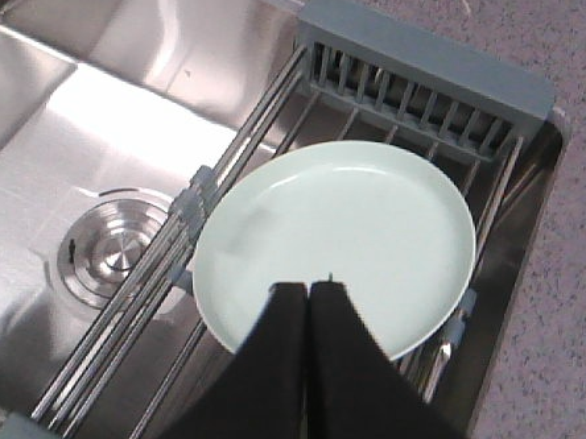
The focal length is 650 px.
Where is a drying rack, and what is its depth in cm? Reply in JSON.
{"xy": [404, 87], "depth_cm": 50.1}
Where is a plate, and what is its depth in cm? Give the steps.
Location: (362, 214)
Endpoints: (199, 242), (474, 253)
Span in pixels = sqrt((474 - 199)^2 + (253 - 242)^2) = 275 px
Real span ≈ 18.0 cm
Distance from the camera = focal length * real span / span in pixels = 650 * 18.0 / 275 = 42.5 cm
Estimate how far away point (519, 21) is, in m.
0.504
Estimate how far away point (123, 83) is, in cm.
69.0
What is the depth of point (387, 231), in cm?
44.1
